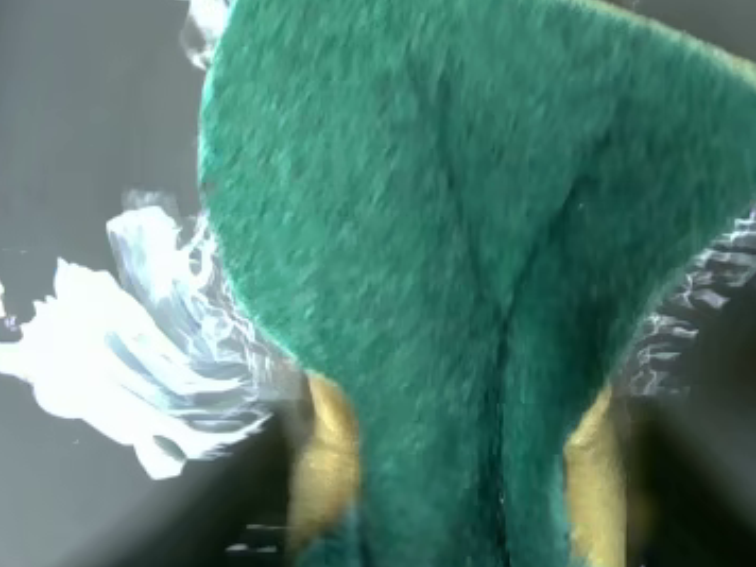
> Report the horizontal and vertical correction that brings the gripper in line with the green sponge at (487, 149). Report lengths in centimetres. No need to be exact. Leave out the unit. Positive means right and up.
[+0, +4]
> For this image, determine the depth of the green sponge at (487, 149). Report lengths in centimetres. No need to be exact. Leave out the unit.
8
